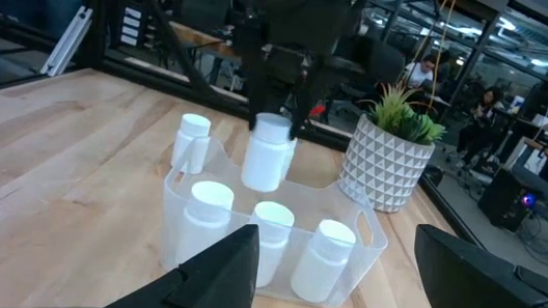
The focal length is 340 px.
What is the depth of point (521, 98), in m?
3.58
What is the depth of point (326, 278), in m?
0.30
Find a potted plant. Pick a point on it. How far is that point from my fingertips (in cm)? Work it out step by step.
Where the fingertips would meet: pixel (345, 243), depth ≈ 10.9 cm
Potted plant: pixel (396, 134), depth ≈ 52.5 cm
Forward = object depth - fingertip depth = 52.5 - 10.9 = 41.6 cm
Right of the fingertips ≈ 12.1 cm
Down from the fingertips ≈ -9.9 cm
Distance = √(forward² + right² + down²) = √(41.6² + 12.1² + (-9.9)²) = 44.4 cm
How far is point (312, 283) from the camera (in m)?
0.30
